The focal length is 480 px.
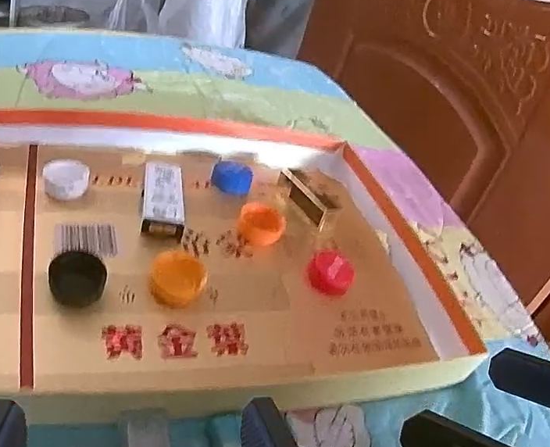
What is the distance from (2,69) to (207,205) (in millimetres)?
282

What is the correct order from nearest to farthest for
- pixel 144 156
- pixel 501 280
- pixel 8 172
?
pixel 8 172 → pixel 144 156 → pixel 501 280

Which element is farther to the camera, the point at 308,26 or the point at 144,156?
the point at 308,26

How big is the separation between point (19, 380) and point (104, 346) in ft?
0.147

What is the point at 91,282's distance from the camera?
22.3 centimetres

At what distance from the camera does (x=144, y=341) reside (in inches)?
8.76

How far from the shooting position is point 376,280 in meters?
0.328

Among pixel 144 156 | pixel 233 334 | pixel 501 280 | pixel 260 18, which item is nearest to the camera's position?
pixel 233 334

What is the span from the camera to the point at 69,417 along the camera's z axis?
168mm

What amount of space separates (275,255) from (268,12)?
1555 mm

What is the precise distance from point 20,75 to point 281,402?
397 mm

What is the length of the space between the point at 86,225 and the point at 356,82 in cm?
85.5

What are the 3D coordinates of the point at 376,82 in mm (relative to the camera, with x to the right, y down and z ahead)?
(220, -288, 950)

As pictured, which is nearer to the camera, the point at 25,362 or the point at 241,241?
the point at 25,362

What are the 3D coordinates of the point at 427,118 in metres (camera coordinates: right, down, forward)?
(0.287, -0.192, 0.836)

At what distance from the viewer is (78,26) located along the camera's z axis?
5.208 ft

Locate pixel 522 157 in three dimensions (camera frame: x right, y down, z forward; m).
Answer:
(0.385, -0.108, 0.661)

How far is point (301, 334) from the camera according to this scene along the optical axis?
26.6 centimetres

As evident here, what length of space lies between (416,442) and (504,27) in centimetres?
72.9

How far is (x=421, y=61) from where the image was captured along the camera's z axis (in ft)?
2.749

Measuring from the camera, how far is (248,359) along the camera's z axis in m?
0.239

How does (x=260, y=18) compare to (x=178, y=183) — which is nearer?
(x=178, y=183)

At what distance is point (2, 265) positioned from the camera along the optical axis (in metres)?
0.221
